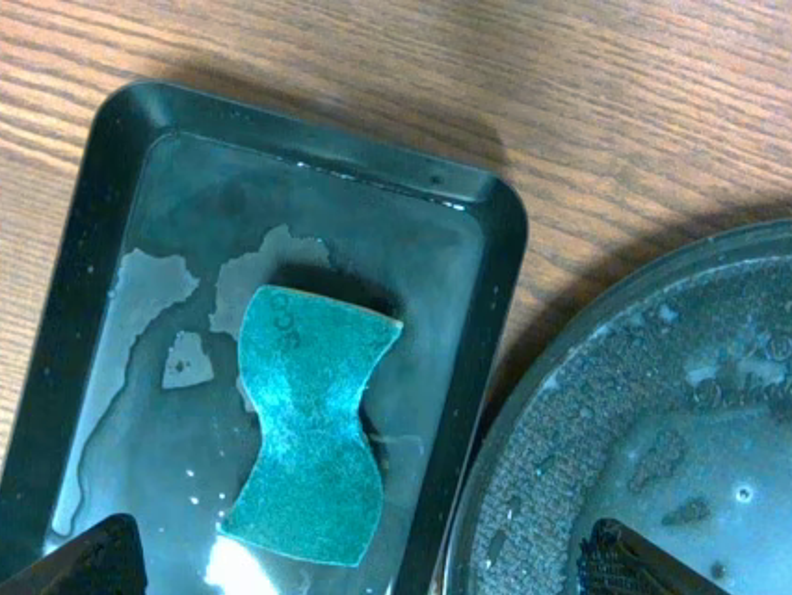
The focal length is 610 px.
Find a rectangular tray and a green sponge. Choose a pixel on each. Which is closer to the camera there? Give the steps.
Rectangular tray: at (237, 198), depth ≈ 29.0 cm
Green sponge: at (315, 343), depth ≈ 26.0 cm
Compare the depths: 26.0 < 29.0
Answer: green sponge
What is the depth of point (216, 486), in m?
0.290
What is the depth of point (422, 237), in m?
0.292
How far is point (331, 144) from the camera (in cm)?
27.1
